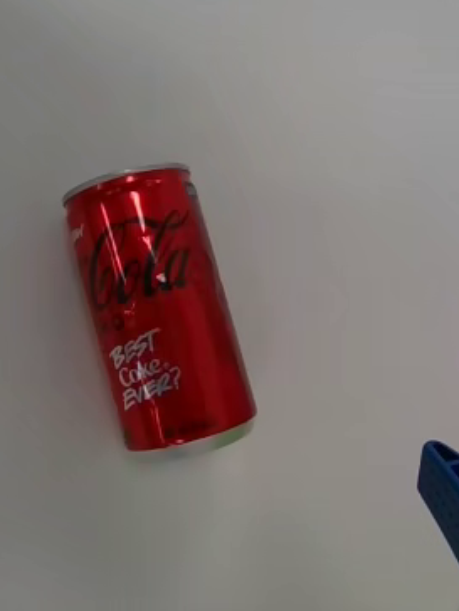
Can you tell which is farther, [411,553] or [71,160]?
[411,553]

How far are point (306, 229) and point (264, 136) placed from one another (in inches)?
1.91

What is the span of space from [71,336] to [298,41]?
0.618 feet

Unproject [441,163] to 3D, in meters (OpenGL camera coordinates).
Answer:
(0.113, 0.076, -0.361)

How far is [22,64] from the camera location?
271mm

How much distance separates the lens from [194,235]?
24.0 cm

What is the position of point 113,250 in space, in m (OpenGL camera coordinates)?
(-0.041, 0.019, -0.231)

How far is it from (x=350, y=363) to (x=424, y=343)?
4.5cm

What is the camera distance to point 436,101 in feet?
1.196

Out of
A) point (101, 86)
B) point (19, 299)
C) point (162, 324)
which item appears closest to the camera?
point (162, 324)

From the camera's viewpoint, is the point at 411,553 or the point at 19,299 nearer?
the point at 19,299

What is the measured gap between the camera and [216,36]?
312mm

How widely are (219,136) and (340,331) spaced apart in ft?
0.355

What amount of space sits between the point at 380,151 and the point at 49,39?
0.173 meters

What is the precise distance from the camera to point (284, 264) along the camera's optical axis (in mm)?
313

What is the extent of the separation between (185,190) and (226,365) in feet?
0.215

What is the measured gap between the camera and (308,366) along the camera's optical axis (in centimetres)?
31.1

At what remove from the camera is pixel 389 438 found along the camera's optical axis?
0.325 metres

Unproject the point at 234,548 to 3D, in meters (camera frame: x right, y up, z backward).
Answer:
(0.002, -0.103, -0.285)

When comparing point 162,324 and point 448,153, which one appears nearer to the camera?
point 162,324

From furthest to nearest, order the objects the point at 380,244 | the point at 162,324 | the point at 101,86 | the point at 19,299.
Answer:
the point at 380,244 > the point at 101,86 > the point at 19,299 > the point at 162,324

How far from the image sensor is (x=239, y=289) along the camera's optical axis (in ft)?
0.989

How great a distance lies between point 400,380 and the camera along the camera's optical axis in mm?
332
